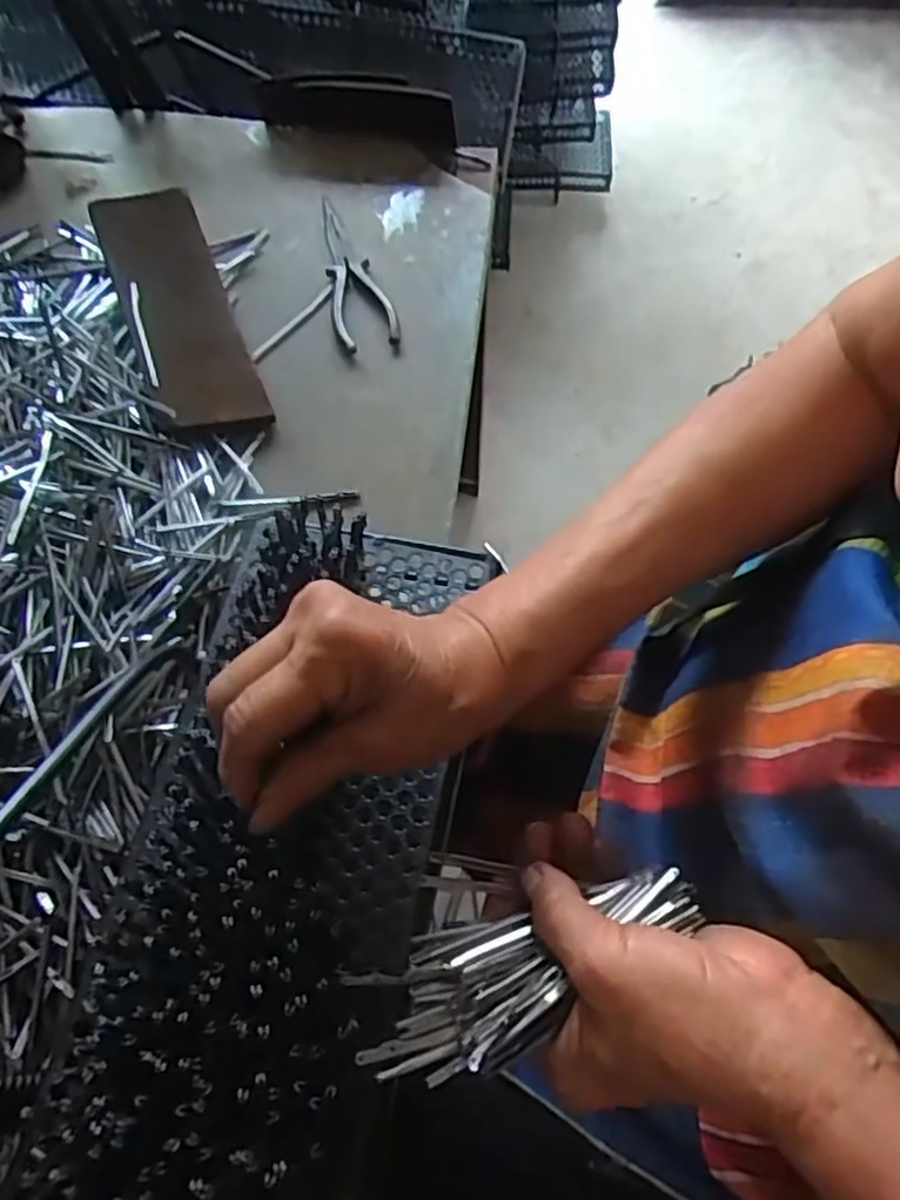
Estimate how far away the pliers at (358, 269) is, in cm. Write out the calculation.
Opposite edges: (330, 202), (346, 355)
Physical span across the view: about 13.2 cm
Apparent span = sqrt((346 - 330)^2 + (355 - 202)^2) = 154 px
Focal length: about 770 px
Depth = focal length * physical span / apparent span = 770 * 13.2 / 154 = 66.0 cm
